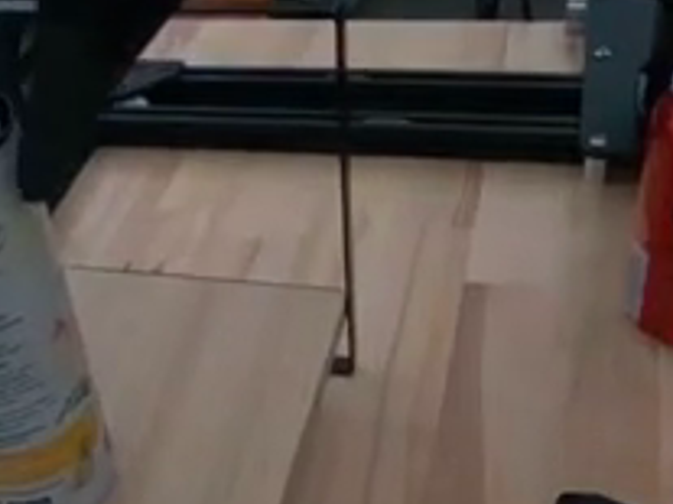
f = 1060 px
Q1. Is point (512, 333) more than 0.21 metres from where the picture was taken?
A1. yes

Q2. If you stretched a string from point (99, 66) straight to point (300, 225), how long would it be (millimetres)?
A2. 325 millimetres

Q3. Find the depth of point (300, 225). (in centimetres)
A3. 60.6 centimetres

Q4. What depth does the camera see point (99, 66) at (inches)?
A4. 11.3 inches

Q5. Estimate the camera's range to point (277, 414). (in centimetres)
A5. 41.8 centimetres

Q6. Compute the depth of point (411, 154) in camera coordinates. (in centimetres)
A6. 65.8 centimetres

